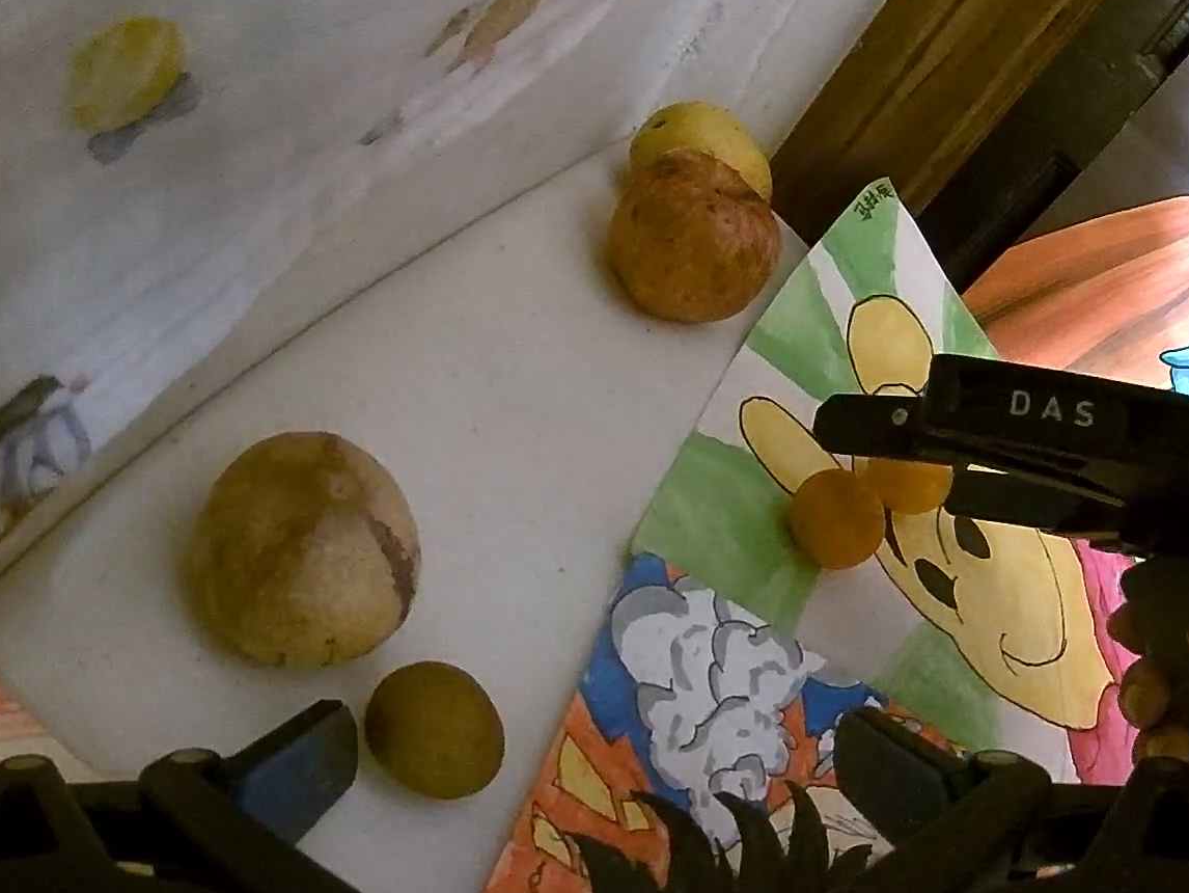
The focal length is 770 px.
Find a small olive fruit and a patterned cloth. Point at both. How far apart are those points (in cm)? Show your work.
Small olive fruit: at (436, 728), depth ~ 14.5 cm
Patterned cloth: at (73, 66), depth ~ 5.7 cm
Offset in the image plane ~ 9.2 cm
Depth offset = 14.5 - 5.7 = 8.8 cm
Total distance = sqrt(offset in the image plane**2 + depth offset**2) = sqrt(9.2**2 + 8.8**2) = 12.7 cm
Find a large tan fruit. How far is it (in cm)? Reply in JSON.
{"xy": [303, 546], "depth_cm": 13.4}
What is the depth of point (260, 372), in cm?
18.9
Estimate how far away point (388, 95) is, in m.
0.105
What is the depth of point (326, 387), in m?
0.198
